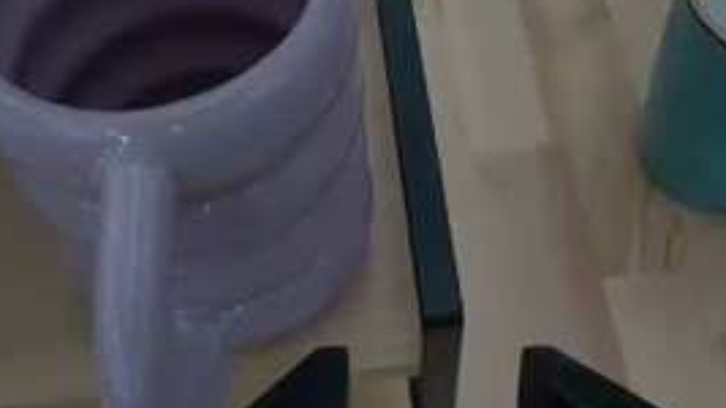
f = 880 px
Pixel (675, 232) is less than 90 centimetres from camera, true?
Yes
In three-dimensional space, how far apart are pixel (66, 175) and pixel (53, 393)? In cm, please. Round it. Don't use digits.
Ten centimetres
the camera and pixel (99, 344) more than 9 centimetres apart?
Yes
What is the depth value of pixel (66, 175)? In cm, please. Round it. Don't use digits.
Seventeen centimetres
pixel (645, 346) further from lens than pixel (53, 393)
Yes
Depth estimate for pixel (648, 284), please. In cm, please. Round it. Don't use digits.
Forty-one centimetres
